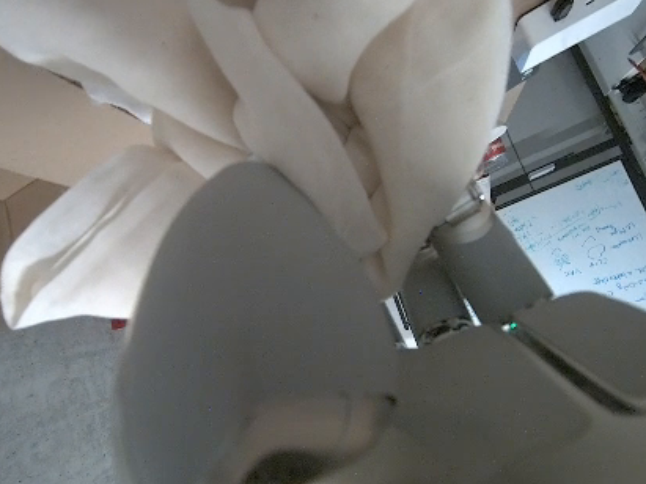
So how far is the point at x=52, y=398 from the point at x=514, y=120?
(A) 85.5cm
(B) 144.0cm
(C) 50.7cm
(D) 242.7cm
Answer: D
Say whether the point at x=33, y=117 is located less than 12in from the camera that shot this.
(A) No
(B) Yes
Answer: B
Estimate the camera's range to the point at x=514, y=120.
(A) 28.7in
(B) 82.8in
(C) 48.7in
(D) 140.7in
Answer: B
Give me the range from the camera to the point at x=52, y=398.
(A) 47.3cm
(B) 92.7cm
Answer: B
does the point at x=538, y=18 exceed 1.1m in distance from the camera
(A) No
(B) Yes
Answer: A
